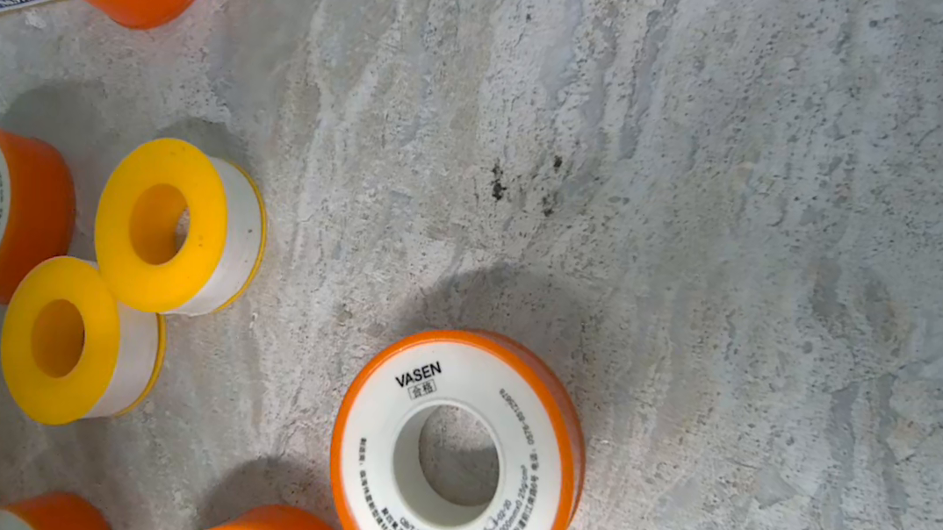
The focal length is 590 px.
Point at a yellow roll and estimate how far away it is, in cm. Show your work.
Pixel: (81, 348)
Opposite edges: (10, 300), (139, 402)
Size in pixels = √((139 − 10)² + (402 − 300)²) = 164 px
Actual size ≈ 6.0 cm
Depth = focal length × actual size ÷ size in pixels = 590 × 6.0 ÷ 164 = 21.6 cm
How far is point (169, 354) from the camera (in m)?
0.225
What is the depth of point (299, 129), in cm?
21.5
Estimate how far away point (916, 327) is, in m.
0.147
